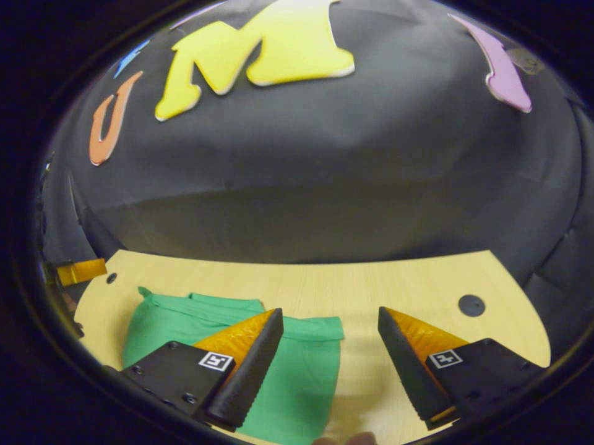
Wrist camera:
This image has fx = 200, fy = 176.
Input: Where along the depth axis is point (258, 267), counting from the camera? Tell me briefly.
Output: The camera is 14.4 in from point (258, 267).
Input: Where along the depth axis is point (417, 252), counting from the camera? Tell me briefly.
Output: The camera is 12.7 in from point (417, 252).
Input: Where along the depth axis is point (462, 280), counting from the camera? Tell me briefly.
Output: The camera is 9.5 in from point (462, 280).
Input: Where along the depth axis is point (445, 222), counting from the camera? Tell me briefly.
Output: The camera is 10.9 in from point (445, 222).
